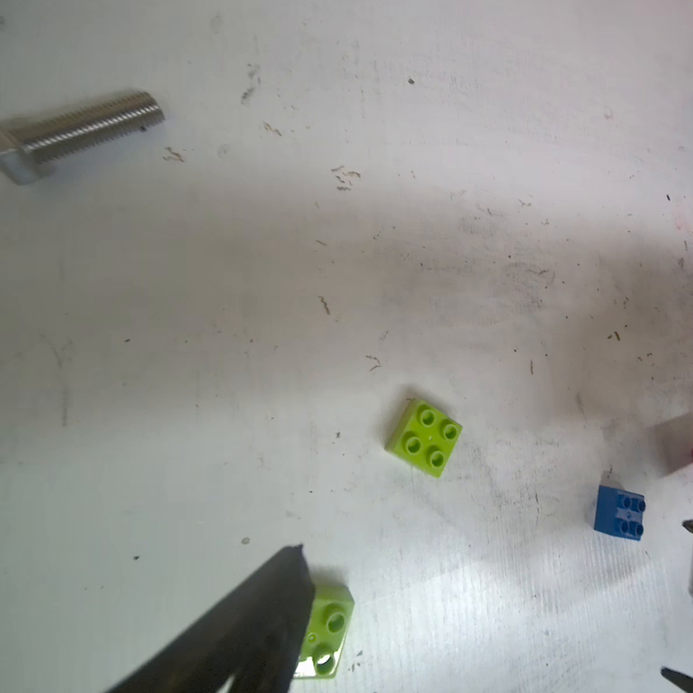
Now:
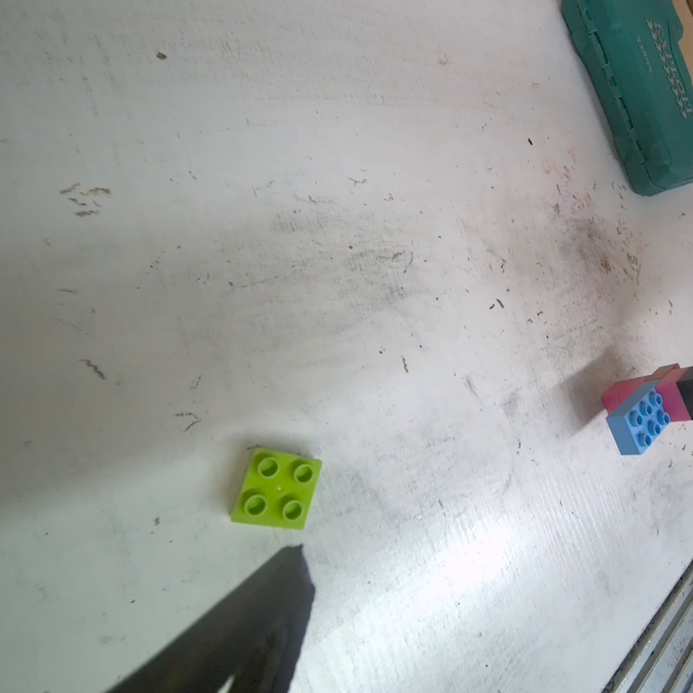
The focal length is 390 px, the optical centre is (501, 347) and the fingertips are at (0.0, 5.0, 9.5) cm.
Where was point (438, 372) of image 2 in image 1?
[555, 382]
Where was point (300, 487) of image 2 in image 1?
[445, 442]
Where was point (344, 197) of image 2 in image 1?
[512, 214]
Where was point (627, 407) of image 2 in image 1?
out of view
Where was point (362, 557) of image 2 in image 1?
[469, 522]
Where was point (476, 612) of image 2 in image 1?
[548, 610]
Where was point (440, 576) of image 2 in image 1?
[524, 564]
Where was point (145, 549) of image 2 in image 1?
[326, 454]
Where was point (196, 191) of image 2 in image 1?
[413, 187]
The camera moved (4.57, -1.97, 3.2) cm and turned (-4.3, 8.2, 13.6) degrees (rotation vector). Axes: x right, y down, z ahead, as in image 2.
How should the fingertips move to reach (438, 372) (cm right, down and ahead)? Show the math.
In image 1: (555, 382)
Lens distortion: small
With the camera's turn undone = (555, 382) rotated by (4.3, -8.2, -13.6) degrees = (502, 346)
Disparity in x = 502 - 438 = 64 px
Pixels from centre = 502 - 501 = 1 px
Depth = (focal length · move right - pixels from centre · move ahead) / disparity = (390 · 4.57 - 1 · 3.2) / 64 = (1782.3 - 3.2) / 64 = 1779.1 / 64 = 27.8 cm
Right of the camera ≈ -4.5 cm
Down from the camera ≈ 1.6 cm
From the fingertips = (right, down, depth) - fingertips = (-4.5, 1.6, 27.8) - (0.0, 5.0, 9.5) = (-4.5, -3.4, 18.3) cm
Is that point where the fingertips would close? no
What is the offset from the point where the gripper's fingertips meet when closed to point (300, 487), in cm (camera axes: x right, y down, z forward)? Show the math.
In image 1: (445, 442)
Lens distortion: small
With the camera's turn undone = (445, 442) rotated by (4.3, -8.2, -13.6) degrees = (409, 431)
Disparity in x = 409 - 300 = 109 px
Pixels from centre = 409 - 501 = -92 px
Depth = (focal length · move right - pixels from centre · move ahead) / disparity = (390 · 4.57 - (-92) · 3.2) / 109 = (1782.3 - (-294.4)) / 109 = 2076.7 / 109 = 19.1 cm
Right of the camera ≈ -9.9 cm
Down from the camera ≈ 6.4 cm
From the fingertips = (right, down, depth) - fingertips = (-9.9, 6.4, 19.1) - (0.0, 5.0, 9.5) = (-9.9, 1.4, 9.6) cm
Is that point where the fingertips would close? no
